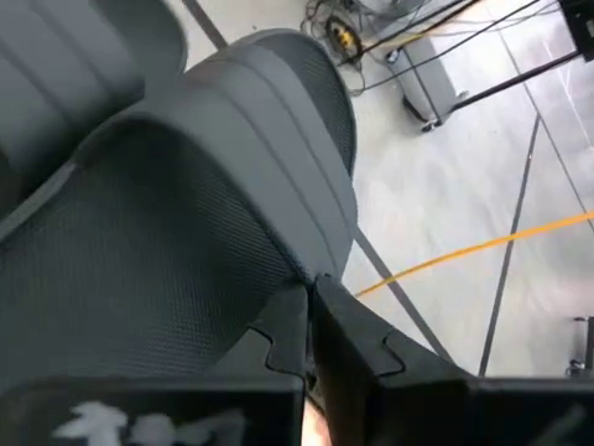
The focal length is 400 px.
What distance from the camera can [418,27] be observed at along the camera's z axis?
2.364 m

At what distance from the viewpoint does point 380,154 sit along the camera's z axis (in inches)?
84.70

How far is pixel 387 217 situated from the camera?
2070 mm

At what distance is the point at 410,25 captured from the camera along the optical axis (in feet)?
7.563

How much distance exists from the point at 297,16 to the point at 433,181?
3.975 ft

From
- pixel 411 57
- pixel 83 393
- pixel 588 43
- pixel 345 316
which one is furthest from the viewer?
pixel 411 57

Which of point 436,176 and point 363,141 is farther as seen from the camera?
point 436,176

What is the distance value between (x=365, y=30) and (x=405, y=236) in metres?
1.168

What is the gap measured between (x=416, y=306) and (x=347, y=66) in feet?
4.259

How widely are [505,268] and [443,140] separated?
3.317ft

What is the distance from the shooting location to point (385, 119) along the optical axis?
2253 mm

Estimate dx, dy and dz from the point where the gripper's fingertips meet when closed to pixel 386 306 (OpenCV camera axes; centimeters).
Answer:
(41.7, 37.6, 181.3)

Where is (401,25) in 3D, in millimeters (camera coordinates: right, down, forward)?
(586, -1116, 2305)

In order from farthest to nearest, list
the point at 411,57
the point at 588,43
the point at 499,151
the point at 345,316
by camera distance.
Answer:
the point at 499,151 > the point at 411,57 > the point at 588,43 > the point at 345,316

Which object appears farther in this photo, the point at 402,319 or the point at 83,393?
the point at 402,319

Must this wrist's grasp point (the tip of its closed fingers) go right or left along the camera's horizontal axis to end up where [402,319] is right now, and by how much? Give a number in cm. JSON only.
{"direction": "right", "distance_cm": 50.7}

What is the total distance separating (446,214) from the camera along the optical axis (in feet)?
8.065

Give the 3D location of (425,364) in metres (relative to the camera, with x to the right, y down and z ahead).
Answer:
(0.019, 0.021, 0.061)

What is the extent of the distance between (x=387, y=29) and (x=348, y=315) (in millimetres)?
2553

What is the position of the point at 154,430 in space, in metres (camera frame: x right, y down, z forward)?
(-0.013, 0.019, 0.035)

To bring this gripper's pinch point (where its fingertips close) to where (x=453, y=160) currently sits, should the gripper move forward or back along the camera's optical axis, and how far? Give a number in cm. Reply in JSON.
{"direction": "forward", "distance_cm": 255.6}

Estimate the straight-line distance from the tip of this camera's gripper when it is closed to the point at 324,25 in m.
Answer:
2.220

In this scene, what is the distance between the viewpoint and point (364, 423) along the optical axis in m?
0.063

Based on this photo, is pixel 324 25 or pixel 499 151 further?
pixel 499 151

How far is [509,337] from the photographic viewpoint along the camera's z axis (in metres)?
2.626

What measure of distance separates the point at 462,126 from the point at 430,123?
51.3 cm

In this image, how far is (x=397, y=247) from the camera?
2.069m
